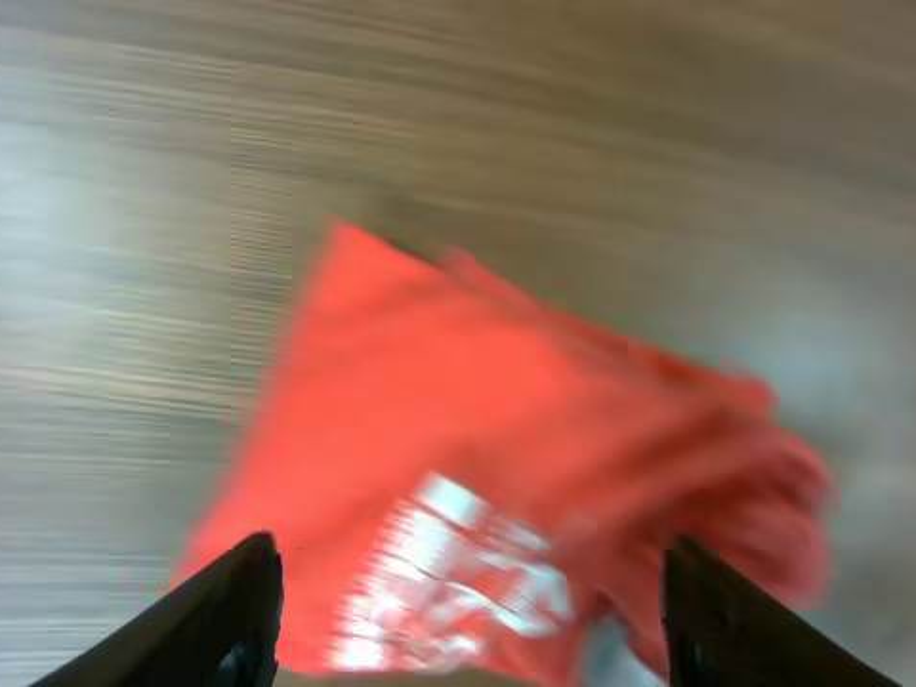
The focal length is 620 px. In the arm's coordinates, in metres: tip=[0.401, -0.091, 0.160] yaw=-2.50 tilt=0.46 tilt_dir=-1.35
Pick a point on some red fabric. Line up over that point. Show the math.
Red fabric: at (457, 397)
Where the gripper would land: (393, 407)
Error right in the image ≈ 0.027 m
Error up in the image ≈ 0.005 m
Image right, in the arm's axes = (cos(yaw), sin(yaw)) = (cos(-2.50), sin(-2.50)) = (-0.801, -0.598)
Image up, in the arm's axes = (-sin(yaw), cos(yaw)) = (0.598, -0.801)
Move = error right × image right + error up × image up = 0.027 × (-0.801, -0.598) + 0.005 × (0.598, -0.801) = (-0.019, -0.020) m
Goal = tip + move = (0.401, -0.091) + (-0.019, -0.020) = (0.382, -0.111) m
Length of the move = √((-0.019)² + (-0.020)²) = 0.028 m
Lined up already (within 0.02 m)? 0.028 ≥ 0.02, so no
